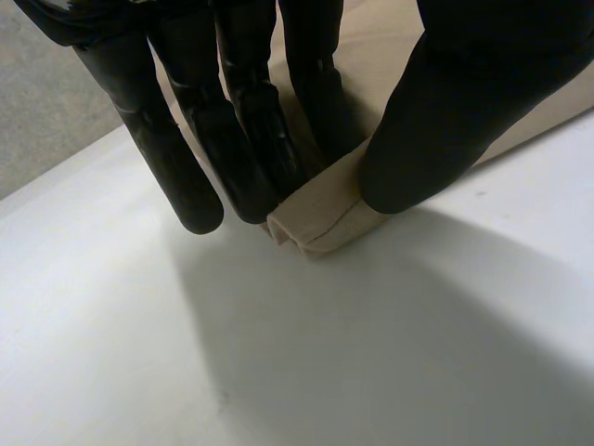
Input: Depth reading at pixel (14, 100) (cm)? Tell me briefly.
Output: Around 49.9 cm.
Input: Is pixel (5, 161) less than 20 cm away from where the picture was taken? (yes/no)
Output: No.
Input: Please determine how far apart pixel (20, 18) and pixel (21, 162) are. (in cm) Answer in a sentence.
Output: The distance is about 19.1 cm.
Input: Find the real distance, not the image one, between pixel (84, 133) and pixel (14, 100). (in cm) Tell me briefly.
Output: Roughly 9.1 cm.
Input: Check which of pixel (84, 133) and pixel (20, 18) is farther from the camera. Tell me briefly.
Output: Pixel (84, 133), I'd say.
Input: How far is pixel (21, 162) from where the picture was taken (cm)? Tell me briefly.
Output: 52.8 cm or so.
